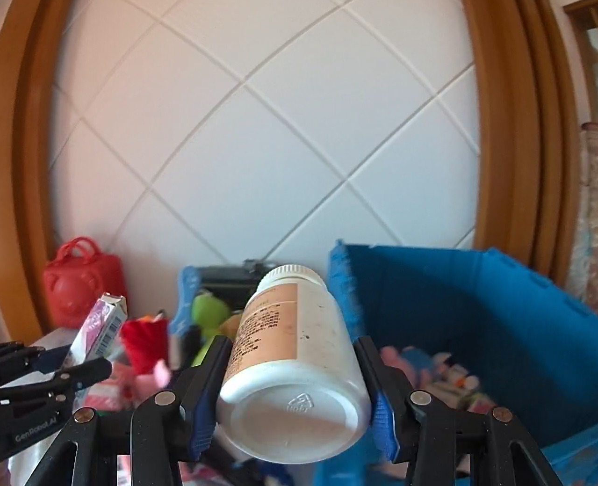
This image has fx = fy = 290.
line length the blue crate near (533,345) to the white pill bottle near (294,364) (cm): 52.5
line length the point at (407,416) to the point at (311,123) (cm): 79.5
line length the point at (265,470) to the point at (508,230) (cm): 90.6
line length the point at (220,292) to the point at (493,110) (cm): 94.8
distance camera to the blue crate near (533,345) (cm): 36.1
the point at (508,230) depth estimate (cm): 73.8
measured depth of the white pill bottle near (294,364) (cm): 7.5
